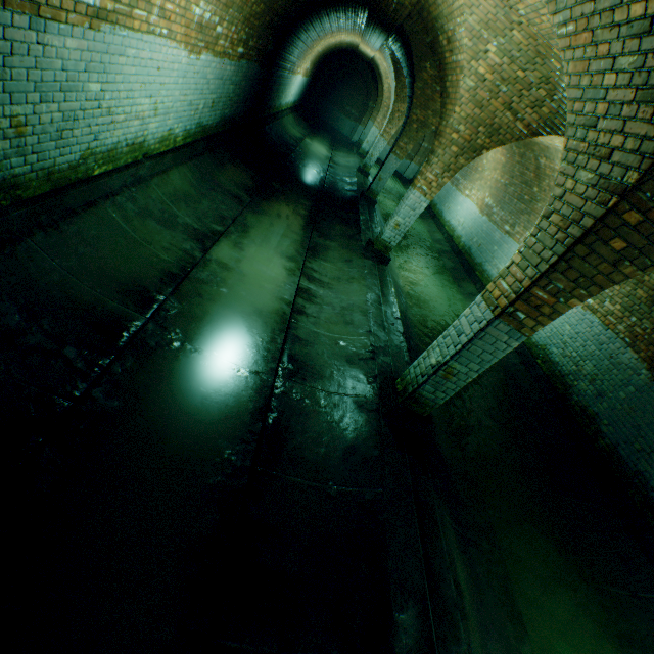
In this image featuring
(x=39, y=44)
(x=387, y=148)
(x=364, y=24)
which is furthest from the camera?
(x=387, y=148)

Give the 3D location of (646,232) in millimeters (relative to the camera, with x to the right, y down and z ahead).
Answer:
(2439, -722, 2498)

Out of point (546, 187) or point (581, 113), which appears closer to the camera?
point (581, 113)

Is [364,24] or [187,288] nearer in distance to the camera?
[187,288]

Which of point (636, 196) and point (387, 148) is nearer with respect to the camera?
point (636, 196)

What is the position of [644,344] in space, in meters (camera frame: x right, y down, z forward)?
(6.27, 0.35, 6.46)

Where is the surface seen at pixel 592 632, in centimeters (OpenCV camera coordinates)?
(331, 381, 409)

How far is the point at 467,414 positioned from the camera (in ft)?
20.5

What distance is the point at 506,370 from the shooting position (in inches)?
327

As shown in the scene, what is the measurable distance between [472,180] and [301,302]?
47.2 ft

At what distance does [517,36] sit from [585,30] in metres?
2.65

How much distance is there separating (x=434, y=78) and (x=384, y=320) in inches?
308

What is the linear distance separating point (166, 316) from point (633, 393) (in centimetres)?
832

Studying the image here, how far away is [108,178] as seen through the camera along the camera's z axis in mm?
4316

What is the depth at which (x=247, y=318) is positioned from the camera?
4.89m

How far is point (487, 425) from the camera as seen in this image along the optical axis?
6.34 meters

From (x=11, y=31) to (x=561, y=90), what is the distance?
661 centimetres

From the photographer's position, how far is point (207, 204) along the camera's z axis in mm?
6387

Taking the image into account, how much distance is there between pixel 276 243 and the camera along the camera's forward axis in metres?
7.13

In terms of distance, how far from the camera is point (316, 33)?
12047 mm

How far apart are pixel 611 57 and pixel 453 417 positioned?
15.8 feet

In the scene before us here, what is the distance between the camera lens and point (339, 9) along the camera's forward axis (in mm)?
9625

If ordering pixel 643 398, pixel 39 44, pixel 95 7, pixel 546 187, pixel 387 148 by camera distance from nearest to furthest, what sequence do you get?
pixel 39 44
pixel 95 7
pixel 643 398
pixel 546 187
pixel 387 148
